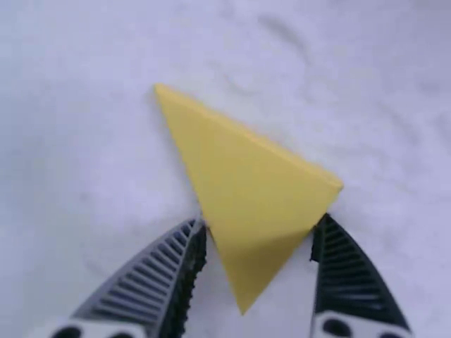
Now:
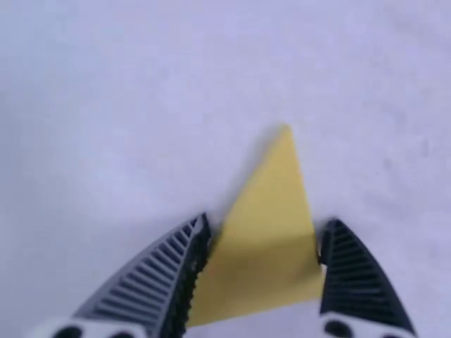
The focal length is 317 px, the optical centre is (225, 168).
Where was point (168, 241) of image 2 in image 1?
on the gripper
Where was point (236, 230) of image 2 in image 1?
hidden
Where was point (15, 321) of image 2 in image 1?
out of view
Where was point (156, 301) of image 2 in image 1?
on the gripper
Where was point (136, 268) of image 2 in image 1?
on the gripper
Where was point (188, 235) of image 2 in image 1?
on the gripper
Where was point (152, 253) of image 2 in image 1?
on the gripper
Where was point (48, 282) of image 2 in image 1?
out of view
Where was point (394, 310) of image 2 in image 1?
on the gripper
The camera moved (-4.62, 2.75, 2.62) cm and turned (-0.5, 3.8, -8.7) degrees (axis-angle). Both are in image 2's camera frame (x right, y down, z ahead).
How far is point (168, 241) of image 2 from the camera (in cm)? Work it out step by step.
Same point in image 1: it moves with the camera, so can't triangulate
Depth by eye ≈ 10.6 cm
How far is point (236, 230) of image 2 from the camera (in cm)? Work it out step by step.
Same point in image 1: hidden, so can't triangulate
Depth by eye ≈ 11.9 cm
